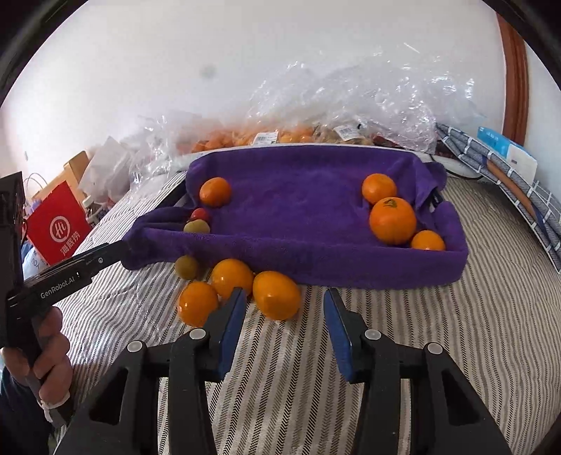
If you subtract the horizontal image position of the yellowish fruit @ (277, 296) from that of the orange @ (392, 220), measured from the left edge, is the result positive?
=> yes
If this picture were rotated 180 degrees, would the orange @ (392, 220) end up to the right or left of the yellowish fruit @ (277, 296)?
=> left
